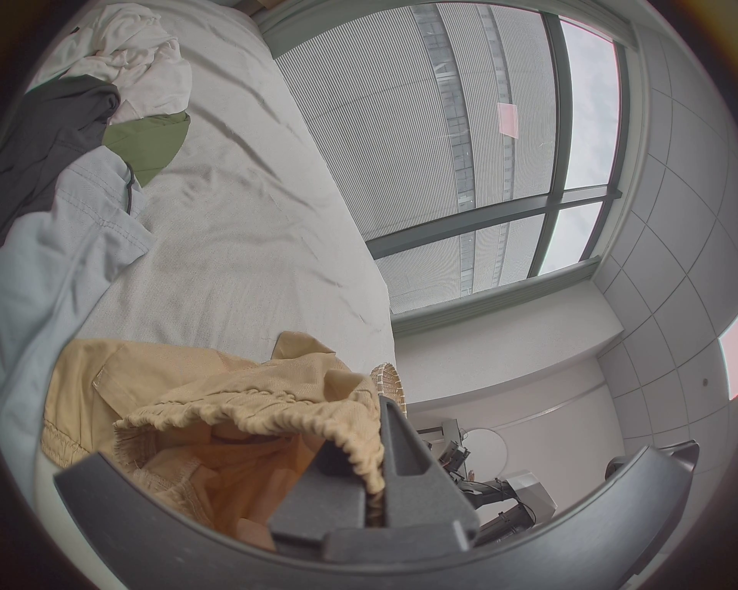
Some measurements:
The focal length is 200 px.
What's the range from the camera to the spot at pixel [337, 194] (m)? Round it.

0.97 m

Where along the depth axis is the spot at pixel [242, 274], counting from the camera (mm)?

282 mm

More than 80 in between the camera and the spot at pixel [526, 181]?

No

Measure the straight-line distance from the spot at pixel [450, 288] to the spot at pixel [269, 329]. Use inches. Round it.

72 in

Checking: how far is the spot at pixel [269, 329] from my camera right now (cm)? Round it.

31 cm

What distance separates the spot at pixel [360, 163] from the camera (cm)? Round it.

105 cm

